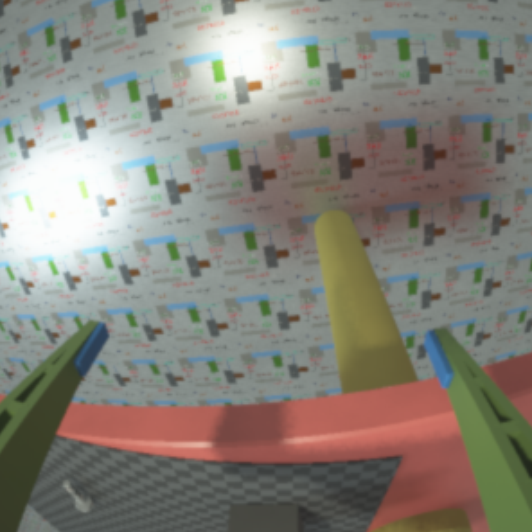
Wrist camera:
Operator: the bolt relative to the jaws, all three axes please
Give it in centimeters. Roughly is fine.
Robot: left 15 centimetres; down 18 centimetres; forward 0 centimetres
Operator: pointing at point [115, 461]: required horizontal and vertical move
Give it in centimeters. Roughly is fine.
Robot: left 9 centimetres; down 11 centimetres
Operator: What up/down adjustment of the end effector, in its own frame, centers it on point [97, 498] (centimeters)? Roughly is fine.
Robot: down 19 centimetres
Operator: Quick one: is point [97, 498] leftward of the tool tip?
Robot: yes
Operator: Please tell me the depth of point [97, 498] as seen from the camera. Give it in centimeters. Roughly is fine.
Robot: 19 centimetres
